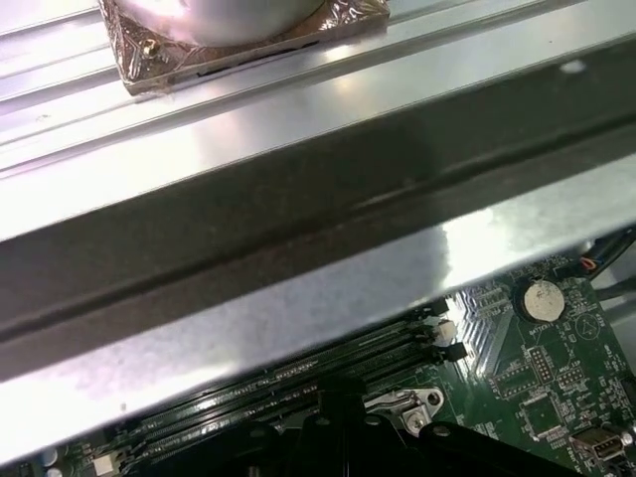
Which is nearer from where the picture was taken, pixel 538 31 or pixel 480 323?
pixel 480 323

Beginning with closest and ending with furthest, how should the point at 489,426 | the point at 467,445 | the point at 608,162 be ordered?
the point at 608,162 < the point at 467,445 < the point at 489,426

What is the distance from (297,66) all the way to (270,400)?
0.594 ft

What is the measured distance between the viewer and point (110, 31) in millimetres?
221

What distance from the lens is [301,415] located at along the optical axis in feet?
0.578

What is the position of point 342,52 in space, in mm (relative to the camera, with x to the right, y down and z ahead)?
(14, -112, 229)

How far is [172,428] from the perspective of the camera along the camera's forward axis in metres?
0.172

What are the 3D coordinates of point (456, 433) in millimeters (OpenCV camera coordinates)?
(34, 47, 95)

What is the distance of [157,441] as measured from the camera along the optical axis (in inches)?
6.70

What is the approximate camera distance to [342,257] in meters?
0.038

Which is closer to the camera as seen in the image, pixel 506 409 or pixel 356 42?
pixel 506 409

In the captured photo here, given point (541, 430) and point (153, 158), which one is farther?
point (153, 158)

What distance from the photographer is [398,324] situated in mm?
185

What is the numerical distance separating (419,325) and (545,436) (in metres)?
0.079

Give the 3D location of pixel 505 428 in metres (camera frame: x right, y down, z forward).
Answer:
(0.087, 0.086, 0.181)

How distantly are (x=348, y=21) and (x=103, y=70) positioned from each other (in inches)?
5.58

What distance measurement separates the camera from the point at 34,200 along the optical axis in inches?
7.97

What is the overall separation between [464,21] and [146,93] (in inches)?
7.59

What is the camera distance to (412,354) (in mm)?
183

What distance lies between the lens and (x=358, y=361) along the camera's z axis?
0.594 feet

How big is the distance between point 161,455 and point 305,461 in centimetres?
11.6

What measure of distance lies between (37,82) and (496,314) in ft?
0.902

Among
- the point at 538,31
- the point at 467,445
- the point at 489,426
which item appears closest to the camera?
the point at 467,445
